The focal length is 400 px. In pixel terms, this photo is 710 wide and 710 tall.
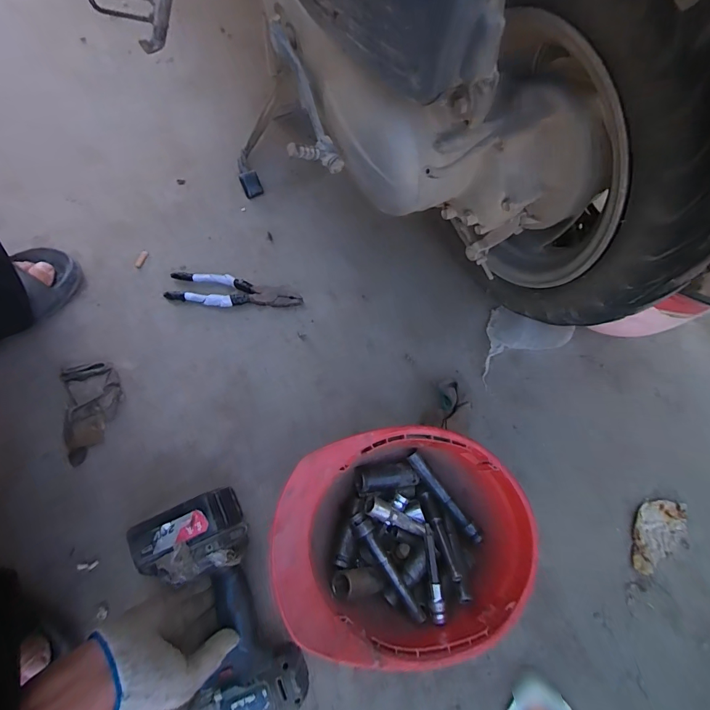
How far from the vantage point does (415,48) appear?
0.896 feet

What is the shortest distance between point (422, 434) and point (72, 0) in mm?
1060

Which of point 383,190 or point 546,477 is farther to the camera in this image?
point 546,477

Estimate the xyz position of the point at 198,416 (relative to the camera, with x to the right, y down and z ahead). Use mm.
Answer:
(-219, 86, 559)

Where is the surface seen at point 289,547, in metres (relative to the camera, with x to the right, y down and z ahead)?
(-0.061, 0.180, 0.372)

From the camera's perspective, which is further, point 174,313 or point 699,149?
point 174,313

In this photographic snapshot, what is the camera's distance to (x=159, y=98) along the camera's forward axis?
723mm

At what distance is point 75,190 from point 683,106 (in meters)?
0.78

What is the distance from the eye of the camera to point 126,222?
64.2 cm

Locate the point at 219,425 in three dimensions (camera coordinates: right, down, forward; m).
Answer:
(-0.188, 0.098, 0.555)

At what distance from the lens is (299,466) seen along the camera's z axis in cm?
39.0

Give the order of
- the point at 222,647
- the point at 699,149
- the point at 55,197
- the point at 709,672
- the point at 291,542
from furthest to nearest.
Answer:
the point at 55,197 → the point at 709,672 → the point at 222,647 → the point at 291,542 → the point at 699,149

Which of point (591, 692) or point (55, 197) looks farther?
point (55, 197)

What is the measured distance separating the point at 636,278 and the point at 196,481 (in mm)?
554

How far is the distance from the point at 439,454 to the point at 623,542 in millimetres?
283

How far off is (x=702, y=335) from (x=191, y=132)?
0.92m

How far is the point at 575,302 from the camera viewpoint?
43.1 centimetres

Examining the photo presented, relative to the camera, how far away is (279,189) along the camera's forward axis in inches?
26.87

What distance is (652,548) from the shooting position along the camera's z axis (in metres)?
0.52

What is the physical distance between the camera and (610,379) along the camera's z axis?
61.1 cm

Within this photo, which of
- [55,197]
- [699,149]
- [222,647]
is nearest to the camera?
[699,149]

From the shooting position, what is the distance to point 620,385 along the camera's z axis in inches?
23.78

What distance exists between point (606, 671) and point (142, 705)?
500mm
